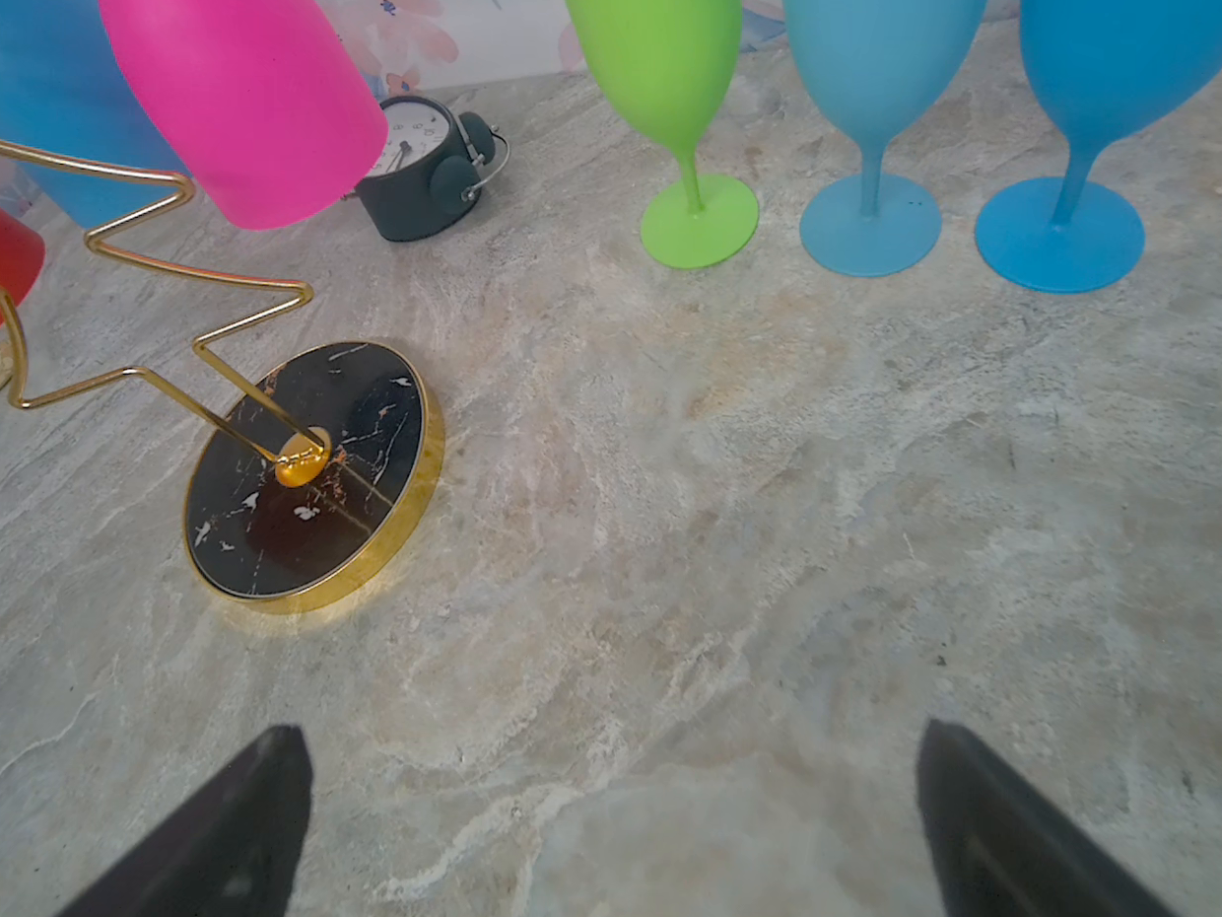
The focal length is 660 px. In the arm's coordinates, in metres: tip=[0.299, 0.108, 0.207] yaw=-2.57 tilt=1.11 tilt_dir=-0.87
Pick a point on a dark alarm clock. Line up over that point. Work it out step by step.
Dark alarm clock: pixel (442, 155)
Spot straight below the gripper: (740, 843)
Gap right in the picture ≈ -0.149 m
Gap up in the picture ≈ 0.362 m
Picture right, in the arm's axes = (cos(yaw), sin(yaw)) = (cos(-2.57), sin(-2.57)) = (-0.841, -0.541)
Picture up, in the arm's axes = (-sin(yaw), cos(yaw)) = (0.541, -0.841)
Move = gap right · picture right + gap up · picture up = -0.149 · (-0.841, -0.541) + 0.362 · (0.541, -0.841) = (0.321, -0.224) m
Goal = tip + move = (0.299, 0.108) + (0.321, -0.224) = (0.620, -0.116) m
Length of the move = √(0.321² + (-0.224)²) = 0.391 m
Already lined up (within 0.02 m)? 0.391 ≥ 0.02, so no
